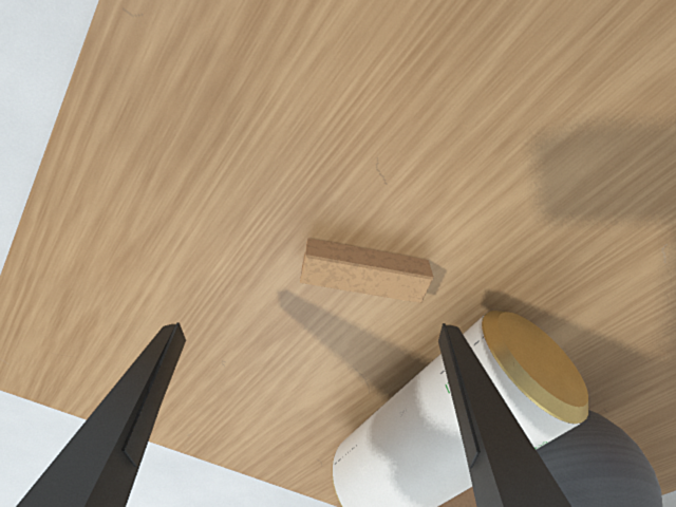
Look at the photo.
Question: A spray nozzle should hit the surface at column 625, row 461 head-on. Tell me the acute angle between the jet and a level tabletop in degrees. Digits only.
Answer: 13

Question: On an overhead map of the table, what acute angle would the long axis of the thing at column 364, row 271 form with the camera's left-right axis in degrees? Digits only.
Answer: 12

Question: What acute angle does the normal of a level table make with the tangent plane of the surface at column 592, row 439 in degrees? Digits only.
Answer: 0

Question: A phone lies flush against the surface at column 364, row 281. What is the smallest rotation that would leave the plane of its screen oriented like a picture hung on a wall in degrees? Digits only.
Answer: 90

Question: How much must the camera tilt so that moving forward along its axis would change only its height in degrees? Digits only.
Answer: 36

